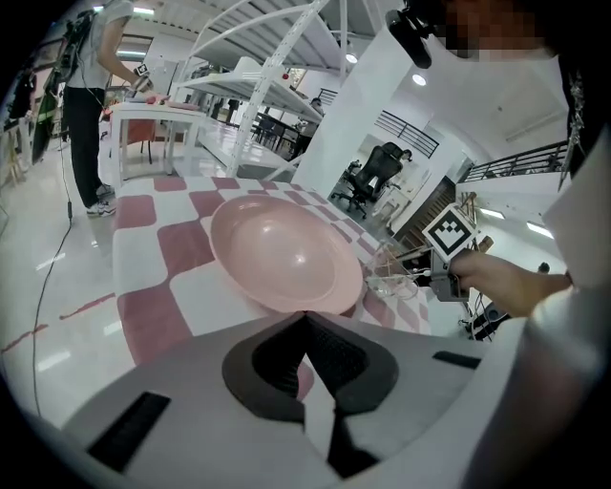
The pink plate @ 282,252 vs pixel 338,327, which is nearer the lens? pixel 338,327
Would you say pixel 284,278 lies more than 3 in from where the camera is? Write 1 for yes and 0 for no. 1
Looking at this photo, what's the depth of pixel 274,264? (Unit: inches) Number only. 8.2
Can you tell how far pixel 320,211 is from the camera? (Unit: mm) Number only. 461
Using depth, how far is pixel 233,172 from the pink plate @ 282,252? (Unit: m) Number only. 0.602
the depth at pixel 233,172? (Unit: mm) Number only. 616
